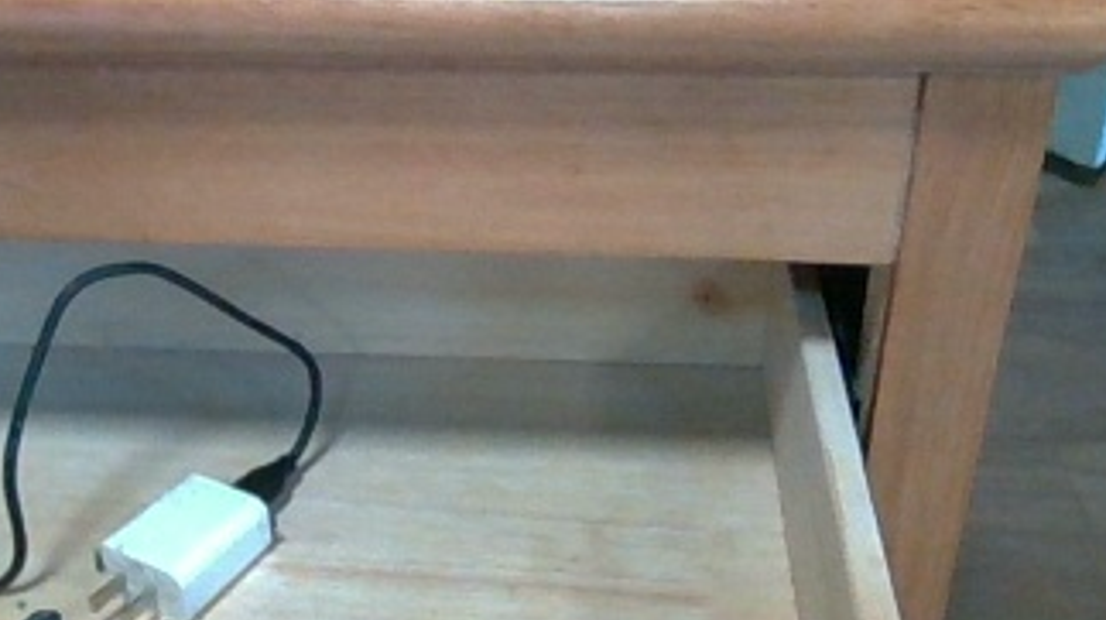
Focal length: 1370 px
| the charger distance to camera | 17.3 inches |
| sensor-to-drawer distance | 14.4 inches |
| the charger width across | 2.0 inches |
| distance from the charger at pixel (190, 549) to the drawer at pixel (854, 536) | 8.2 inches |
